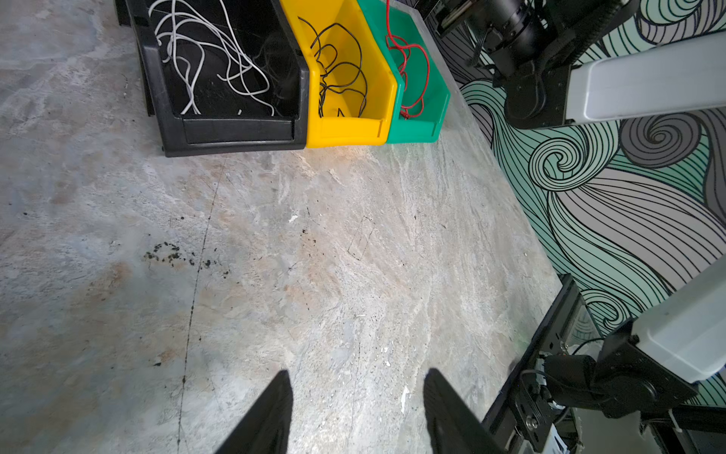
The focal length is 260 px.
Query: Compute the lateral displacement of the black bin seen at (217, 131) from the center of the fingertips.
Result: left by 0.111 m
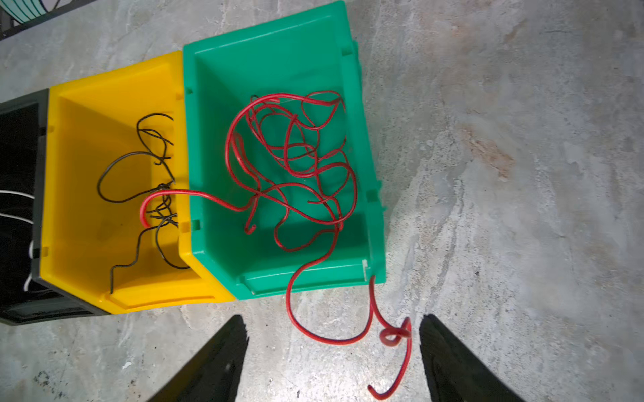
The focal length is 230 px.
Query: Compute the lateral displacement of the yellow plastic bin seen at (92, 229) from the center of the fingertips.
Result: left by 0.198 m
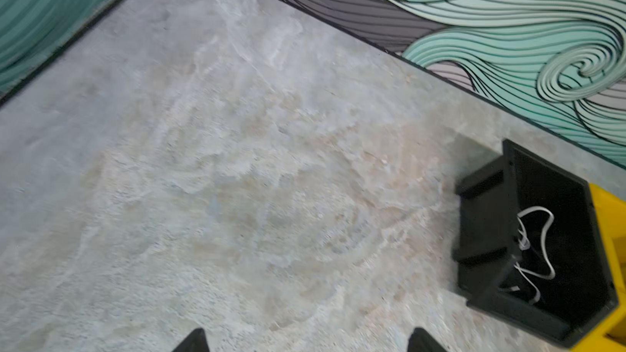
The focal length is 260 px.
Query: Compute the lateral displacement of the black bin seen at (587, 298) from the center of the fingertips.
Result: right by 0.286 m
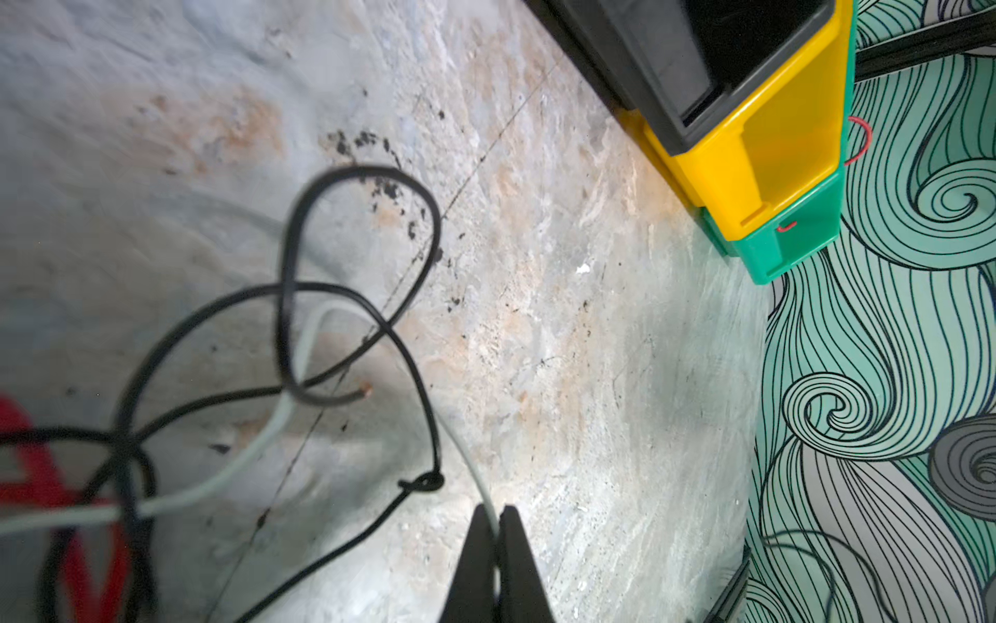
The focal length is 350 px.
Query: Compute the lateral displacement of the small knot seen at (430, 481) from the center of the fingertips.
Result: left by 0.019 m
